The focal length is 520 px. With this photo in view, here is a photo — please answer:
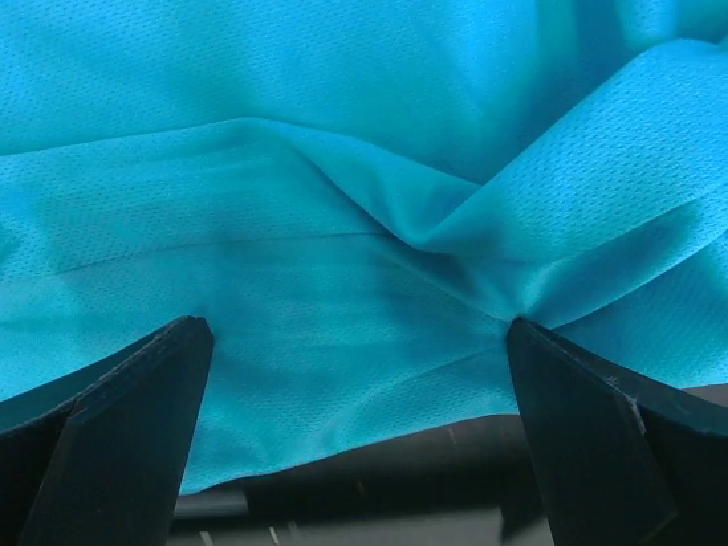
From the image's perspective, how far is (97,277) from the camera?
0.152 metres

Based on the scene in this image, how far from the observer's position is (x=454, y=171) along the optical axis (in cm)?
15.0

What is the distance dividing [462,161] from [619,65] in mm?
48

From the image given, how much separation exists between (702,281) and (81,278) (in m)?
0.173

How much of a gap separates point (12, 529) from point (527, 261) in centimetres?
12.1

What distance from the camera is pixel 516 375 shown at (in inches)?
5.67

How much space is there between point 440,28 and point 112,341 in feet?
0.420

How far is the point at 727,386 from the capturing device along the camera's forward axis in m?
0.161

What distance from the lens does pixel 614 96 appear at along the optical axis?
0.121 m

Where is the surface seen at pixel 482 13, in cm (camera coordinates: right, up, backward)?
(3.2, 7.0, -13.9)

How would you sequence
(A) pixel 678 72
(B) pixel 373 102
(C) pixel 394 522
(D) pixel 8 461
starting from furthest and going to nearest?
(C) pixel 394 522
(B) pixel 373 102
(A) pixel 678 72
(D) pixel 8 461

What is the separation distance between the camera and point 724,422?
0.076m

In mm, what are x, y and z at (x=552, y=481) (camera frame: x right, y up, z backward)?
(43, -47, -117)

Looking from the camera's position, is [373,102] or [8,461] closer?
[8,461]

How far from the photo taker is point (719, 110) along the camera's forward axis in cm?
12.0

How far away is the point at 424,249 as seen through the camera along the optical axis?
14.1 cm

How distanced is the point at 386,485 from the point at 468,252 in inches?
3.58

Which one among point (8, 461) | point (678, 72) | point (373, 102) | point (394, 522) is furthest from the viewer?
point (394, 522)

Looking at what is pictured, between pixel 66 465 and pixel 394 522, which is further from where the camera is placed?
pixel 394 522

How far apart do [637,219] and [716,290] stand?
3.7cm

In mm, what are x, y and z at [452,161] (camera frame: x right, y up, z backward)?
(26, 32, -149)

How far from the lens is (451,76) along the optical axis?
0.470 ft
